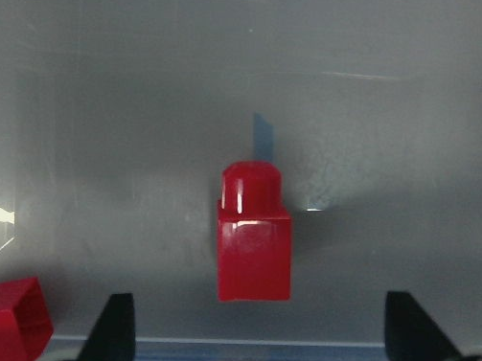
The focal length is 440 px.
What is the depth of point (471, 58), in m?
0.22
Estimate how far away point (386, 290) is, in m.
0.23
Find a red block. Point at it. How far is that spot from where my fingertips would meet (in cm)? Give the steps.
Where the fingertips would meet: at (261, 301), depth ≈ 16.0 cm
Red block: at (255, 241), depth ≈ 18.6 cm
Forward = object depth − fingertip depth = 18.6 − 16.0 = 2.6 cm
Right of the fingertips ≈ -0.1 cm
Down from the fingertips ≈ -1.6 cm
Distance = √(forward² + right² + down²) = √(2.6² + (-0.1)² + (-1.6)²) = 3.1 cm
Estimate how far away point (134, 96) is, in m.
0.21
